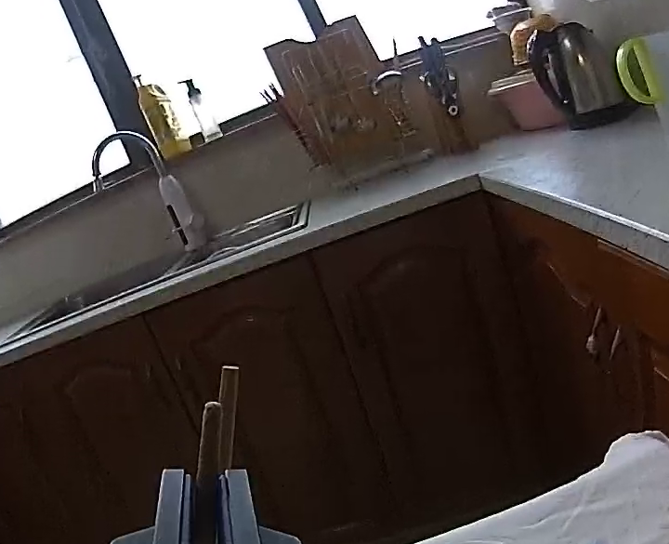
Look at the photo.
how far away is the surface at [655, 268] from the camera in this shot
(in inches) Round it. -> 17 inches or so.
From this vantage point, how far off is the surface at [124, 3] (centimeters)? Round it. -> Approximately 144 centimeters.
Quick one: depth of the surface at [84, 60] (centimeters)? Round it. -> Approximately 146 centimeters.
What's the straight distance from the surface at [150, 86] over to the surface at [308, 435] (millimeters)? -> About 990 millimeters.
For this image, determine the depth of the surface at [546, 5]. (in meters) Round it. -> Roughly 1.40 meters.
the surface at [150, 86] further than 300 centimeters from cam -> No.
